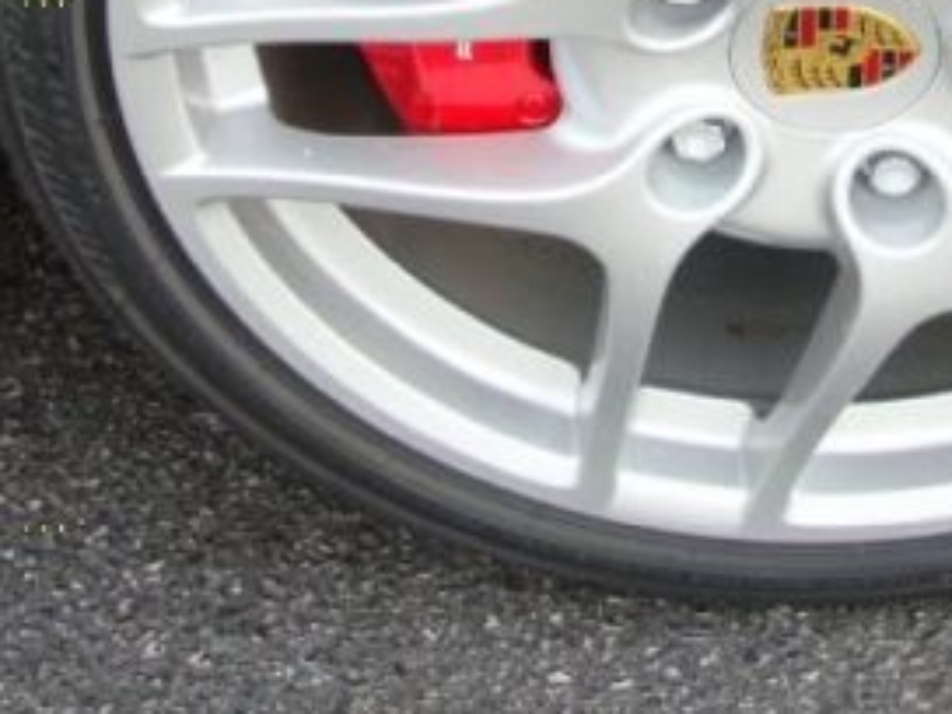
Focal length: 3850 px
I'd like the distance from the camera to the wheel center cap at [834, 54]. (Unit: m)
1.46
